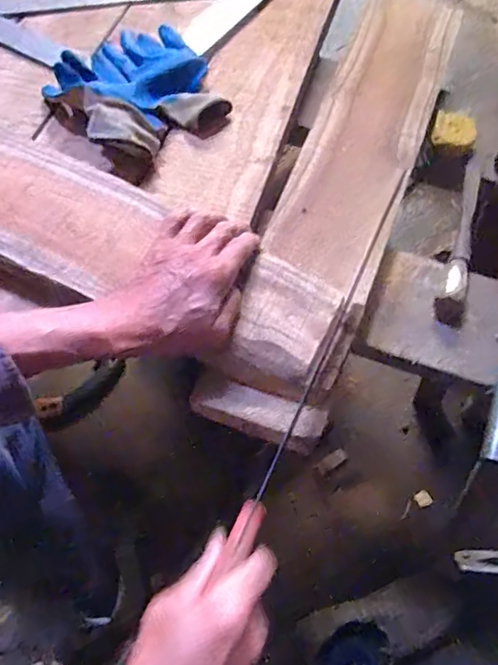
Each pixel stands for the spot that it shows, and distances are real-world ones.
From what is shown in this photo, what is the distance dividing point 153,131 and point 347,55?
28.8cm

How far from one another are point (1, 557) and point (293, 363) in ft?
1.17

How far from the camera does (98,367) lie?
0.98m

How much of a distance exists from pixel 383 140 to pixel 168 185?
10.30 inches

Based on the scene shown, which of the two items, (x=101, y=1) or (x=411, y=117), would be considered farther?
(x=101, y=1)

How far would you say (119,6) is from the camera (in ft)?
2.32

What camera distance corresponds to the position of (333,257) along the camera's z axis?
1.712 feet

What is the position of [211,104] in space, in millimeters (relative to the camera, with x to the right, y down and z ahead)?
(-45, -269, 605)

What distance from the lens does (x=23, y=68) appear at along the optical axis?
0.65 m

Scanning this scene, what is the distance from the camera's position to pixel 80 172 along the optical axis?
1.697 ft

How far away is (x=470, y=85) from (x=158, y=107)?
1.18m

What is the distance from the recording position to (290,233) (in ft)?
1.75

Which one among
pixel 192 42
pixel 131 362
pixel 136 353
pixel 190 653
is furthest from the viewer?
pixel 131 362

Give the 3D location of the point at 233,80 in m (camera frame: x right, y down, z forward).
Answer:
(-0.019, -0.312, 0.638)

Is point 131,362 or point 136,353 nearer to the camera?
point 136,353

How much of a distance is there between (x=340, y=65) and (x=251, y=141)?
183mm

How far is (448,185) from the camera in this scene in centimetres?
64.5

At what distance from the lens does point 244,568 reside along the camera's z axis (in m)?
0.33

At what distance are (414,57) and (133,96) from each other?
1.190 ft

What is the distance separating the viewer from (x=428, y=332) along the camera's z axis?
519 millimetres

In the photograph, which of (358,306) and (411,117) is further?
(411,117)

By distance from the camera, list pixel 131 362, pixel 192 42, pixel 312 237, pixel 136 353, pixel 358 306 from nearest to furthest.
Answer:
pixel 136 353, pixel 358 306, pixel 312 237, pixel 192 42, pixel 131 362

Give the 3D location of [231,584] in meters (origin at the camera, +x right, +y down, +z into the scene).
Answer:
(-0.012, 0.167, 0.320)
